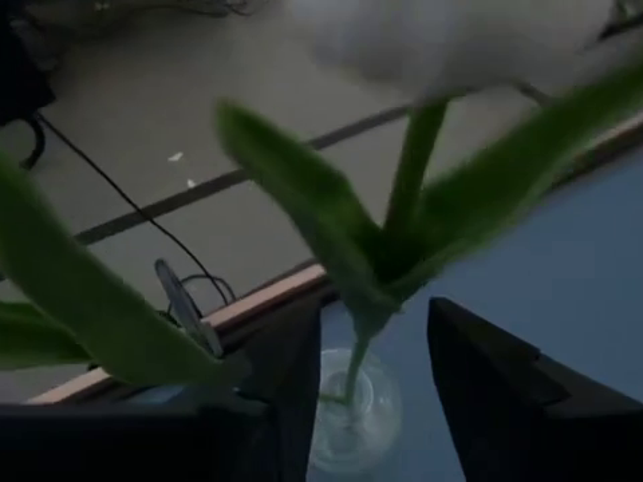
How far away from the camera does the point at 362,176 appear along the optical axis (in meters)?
1.640

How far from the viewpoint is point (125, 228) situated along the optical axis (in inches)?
62.79

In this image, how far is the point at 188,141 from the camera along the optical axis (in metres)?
1.845

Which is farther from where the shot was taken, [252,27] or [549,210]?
[252,27]

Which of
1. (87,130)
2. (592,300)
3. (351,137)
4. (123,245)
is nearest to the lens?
(592,300)

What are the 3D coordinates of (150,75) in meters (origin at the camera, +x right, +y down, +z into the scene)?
(-0.836, -0.811, 2.162)

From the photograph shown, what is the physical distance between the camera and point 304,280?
362 mm

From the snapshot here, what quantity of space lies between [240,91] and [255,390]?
211.5cm

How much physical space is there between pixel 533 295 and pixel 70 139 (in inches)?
81.33

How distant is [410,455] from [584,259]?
0.755 ft

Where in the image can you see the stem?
[359, 351]

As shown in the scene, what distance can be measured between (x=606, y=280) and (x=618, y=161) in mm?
158

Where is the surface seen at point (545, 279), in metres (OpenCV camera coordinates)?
(0.192, 0.033, 0.362)

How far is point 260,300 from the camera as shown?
1.162 ft

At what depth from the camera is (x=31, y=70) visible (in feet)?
6.610

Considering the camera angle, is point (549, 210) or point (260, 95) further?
point (260, 95)

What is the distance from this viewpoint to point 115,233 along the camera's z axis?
5.197 feet

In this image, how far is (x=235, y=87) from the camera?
2046 millimetres
